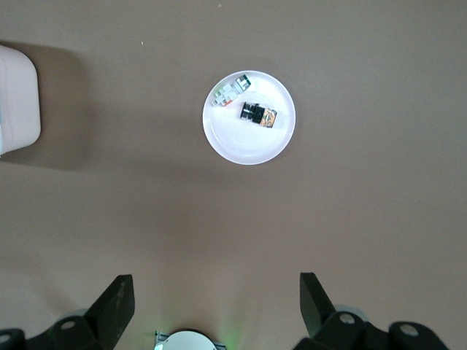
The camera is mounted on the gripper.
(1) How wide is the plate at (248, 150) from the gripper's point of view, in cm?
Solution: 18.6 cm.
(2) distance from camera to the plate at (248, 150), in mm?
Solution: 591 mm.
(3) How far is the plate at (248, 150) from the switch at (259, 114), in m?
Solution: 0.082 m.
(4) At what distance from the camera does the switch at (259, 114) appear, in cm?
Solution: 54.8 cm.
